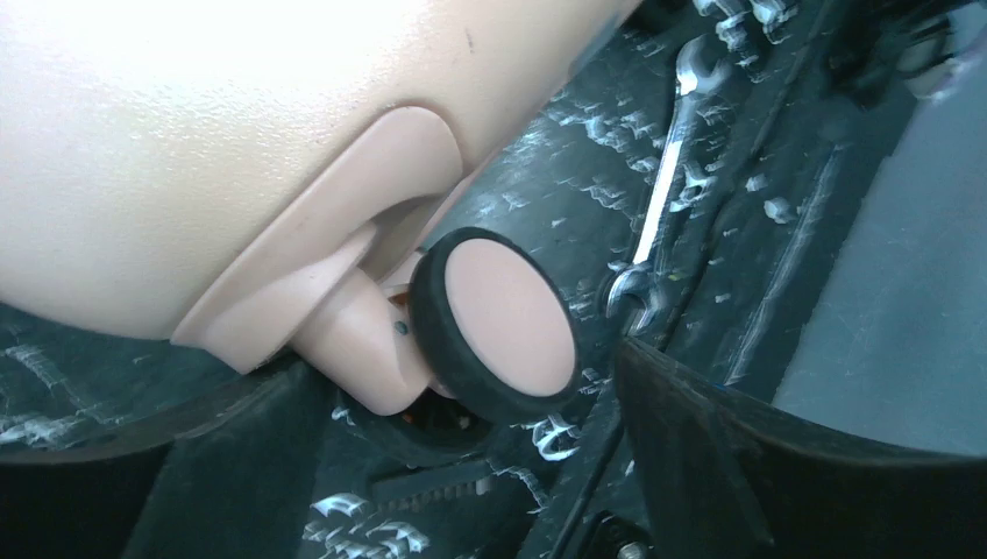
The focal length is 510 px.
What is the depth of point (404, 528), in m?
0.330
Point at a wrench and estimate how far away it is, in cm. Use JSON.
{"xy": [697, 82], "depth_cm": 38.2}
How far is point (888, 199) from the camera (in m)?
0.456
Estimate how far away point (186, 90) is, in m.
0.074
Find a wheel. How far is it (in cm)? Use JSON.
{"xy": [491, 323], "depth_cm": 11.6}
